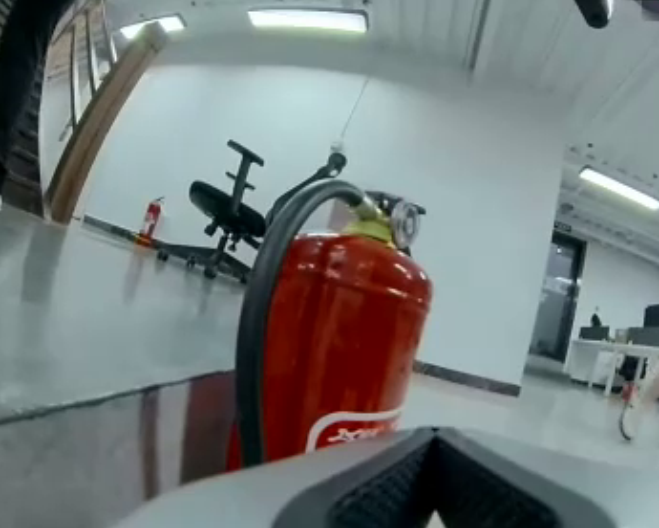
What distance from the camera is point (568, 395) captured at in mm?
2051

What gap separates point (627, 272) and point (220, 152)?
20.445 feet

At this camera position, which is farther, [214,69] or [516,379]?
[214,69]

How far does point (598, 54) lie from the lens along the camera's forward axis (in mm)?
1394

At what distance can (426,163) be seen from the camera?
2206mm

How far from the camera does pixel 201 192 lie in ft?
5.476

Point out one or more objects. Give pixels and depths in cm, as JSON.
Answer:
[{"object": "extinguisher", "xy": [329, 345], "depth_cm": 17.7}, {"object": "office chair", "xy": [224, 207], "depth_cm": 170.6}]

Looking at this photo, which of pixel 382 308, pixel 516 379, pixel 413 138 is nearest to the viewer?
pixel 382 308

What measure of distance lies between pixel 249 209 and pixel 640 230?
500.8 cm

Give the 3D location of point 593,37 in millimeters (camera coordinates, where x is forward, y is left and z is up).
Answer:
(1314, -1823, 1891)

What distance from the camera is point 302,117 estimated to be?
2.610m

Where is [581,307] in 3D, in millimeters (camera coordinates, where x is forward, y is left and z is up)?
(3470, -4037, -675)

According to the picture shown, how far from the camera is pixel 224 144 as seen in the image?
2779 mm

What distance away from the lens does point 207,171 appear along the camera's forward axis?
2.765 m

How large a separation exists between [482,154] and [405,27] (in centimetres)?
140.4

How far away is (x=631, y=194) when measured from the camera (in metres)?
2.013

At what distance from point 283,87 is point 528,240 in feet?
8.780

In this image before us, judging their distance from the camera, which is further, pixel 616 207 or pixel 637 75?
pixel 616 207
